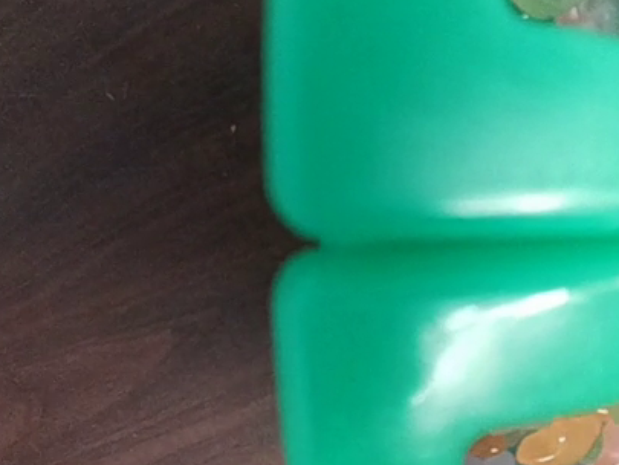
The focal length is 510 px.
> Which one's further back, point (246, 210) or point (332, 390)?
point (246, 210)
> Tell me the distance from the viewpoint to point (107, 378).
18.0 centimetres
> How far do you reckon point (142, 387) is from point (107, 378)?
1.5 centimetres
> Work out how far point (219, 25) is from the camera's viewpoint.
15.0 centimetres
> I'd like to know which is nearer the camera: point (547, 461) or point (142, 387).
point (547, 461)
